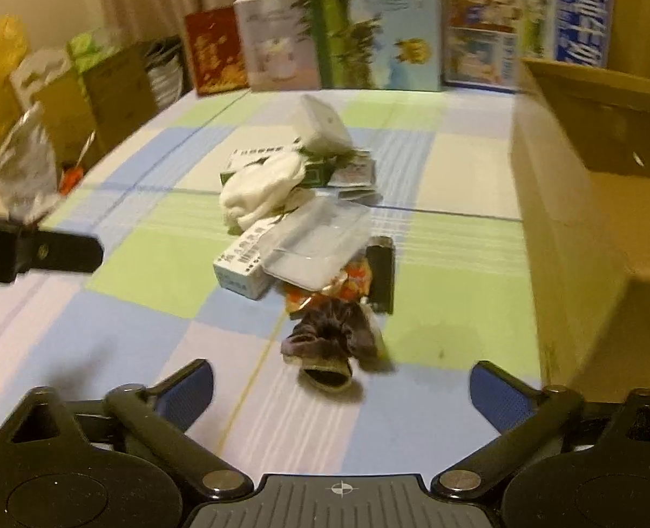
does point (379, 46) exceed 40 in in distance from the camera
No.
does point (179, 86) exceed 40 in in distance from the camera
Yes.
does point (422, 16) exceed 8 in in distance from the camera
Yes.
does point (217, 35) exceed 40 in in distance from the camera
No.
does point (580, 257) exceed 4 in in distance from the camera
Yes.
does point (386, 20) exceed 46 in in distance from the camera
No.
